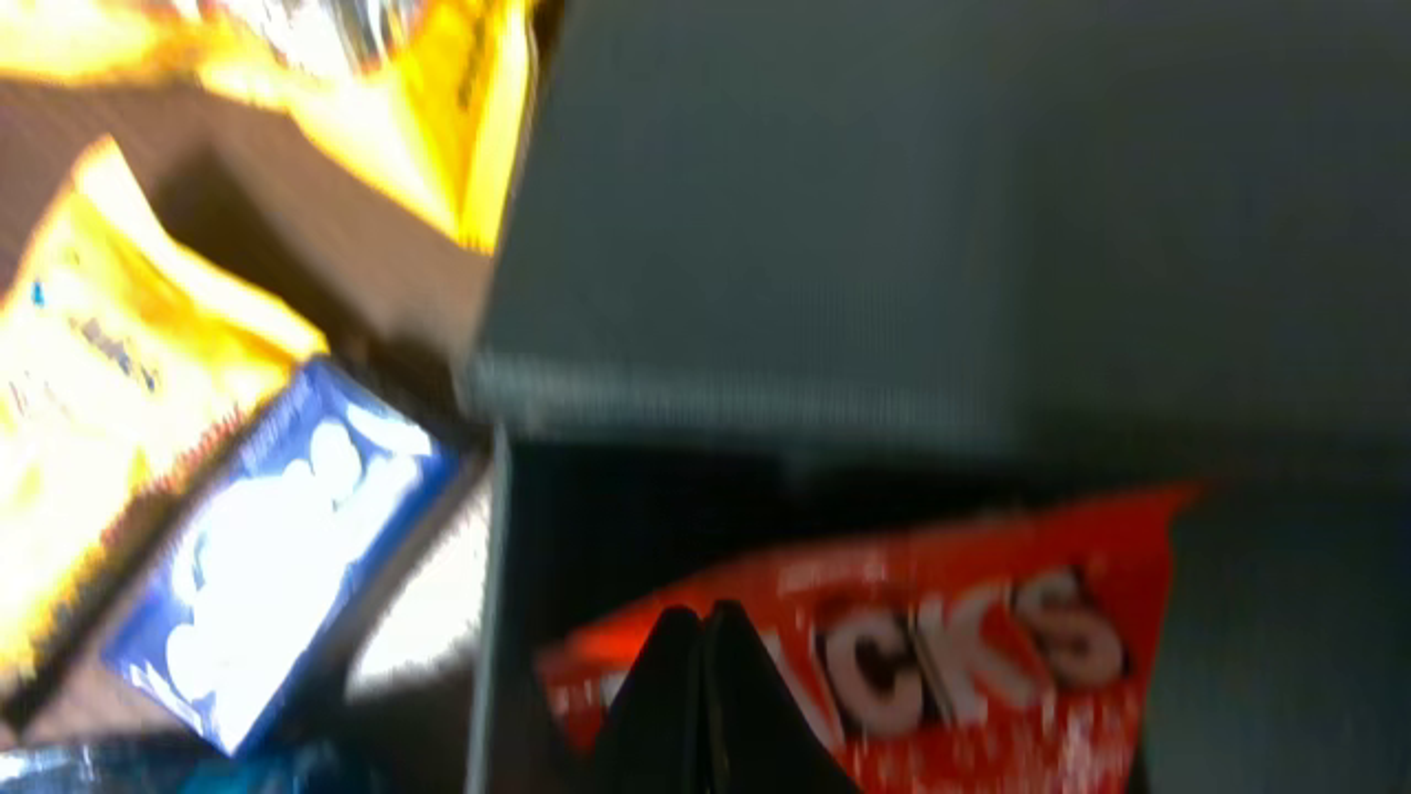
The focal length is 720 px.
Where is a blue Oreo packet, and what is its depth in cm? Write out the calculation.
Location: (296, 526)
Opposite edges: (163, 705), (385, 404)
Size in pixels = sqrt((385 - 163)^2 + (705 - 404)^2) = 374 px
Real size ≈ 7.7 cm
Depth = focal length * real size / size in pixels = 720 * 7.7 / 374 = 14.8 cm
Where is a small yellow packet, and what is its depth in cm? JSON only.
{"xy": [148, 345], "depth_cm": 14.6}
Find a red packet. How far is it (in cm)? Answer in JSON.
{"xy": [957, 636], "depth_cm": 11.7}
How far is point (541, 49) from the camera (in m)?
0.144
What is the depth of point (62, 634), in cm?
15.9
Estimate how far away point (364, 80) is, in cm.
13.8
